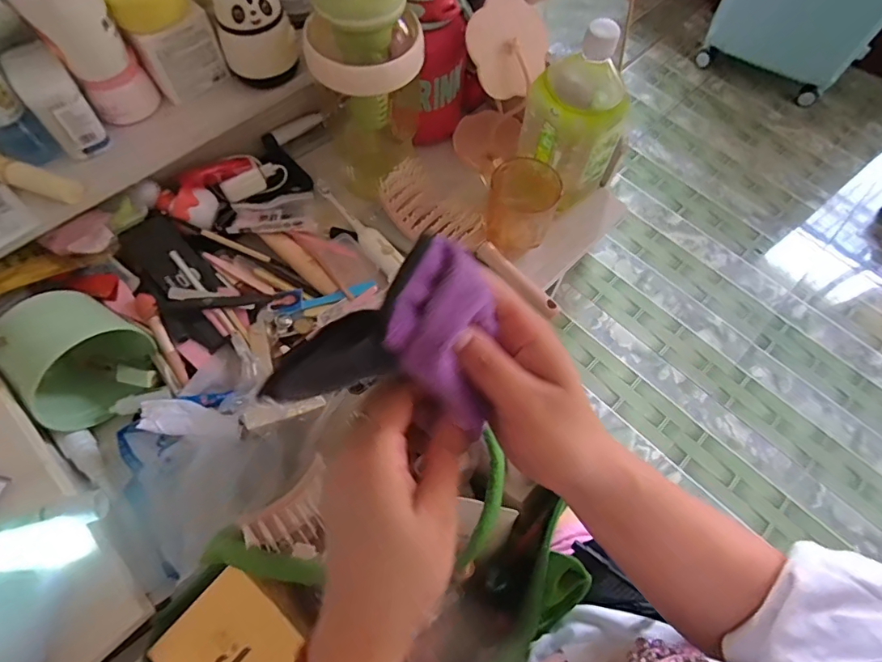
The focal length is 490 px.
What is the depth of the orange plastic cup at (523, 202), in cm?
53.9
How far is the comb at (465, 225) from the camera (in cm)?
54.2
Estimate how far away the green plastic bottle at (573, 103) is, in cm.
51.6
